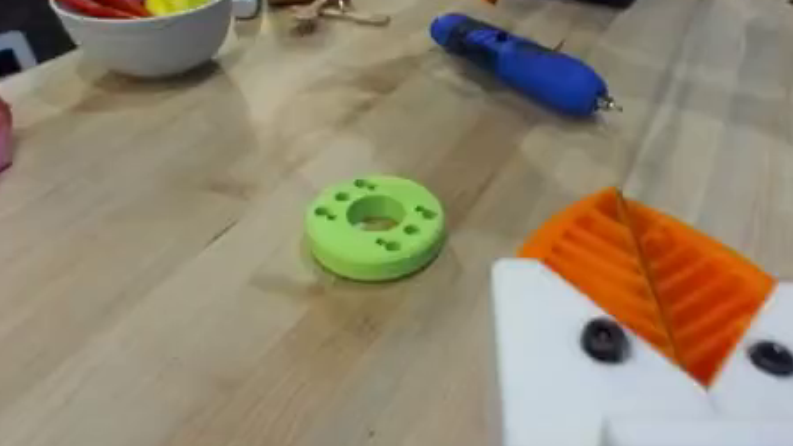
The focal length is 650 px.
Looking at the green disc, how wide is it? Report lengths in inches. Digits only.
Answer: 3.4
